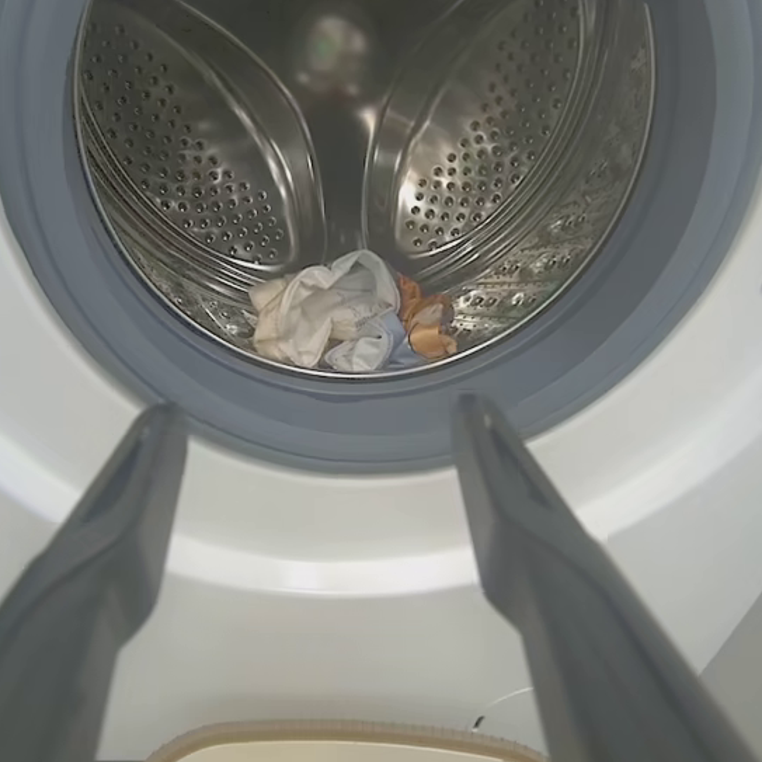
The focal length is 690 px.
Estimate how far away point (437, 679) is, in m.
0.450
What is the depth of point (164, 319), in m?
0.376
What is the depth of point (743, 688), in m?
0.610
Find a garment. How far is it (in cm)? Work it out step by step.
Position in the image: (316, 306)
Opposite edges: (253, 337), (395, 287)
Apparent span = sqrt((395 - 253)^2 + (337 - 287)^2) = 151 px
Actual span ≈ 10.1 cm
Depth = focal length * actual span / apparent span = 690 * 10.1 / 151 = 46.2 cm
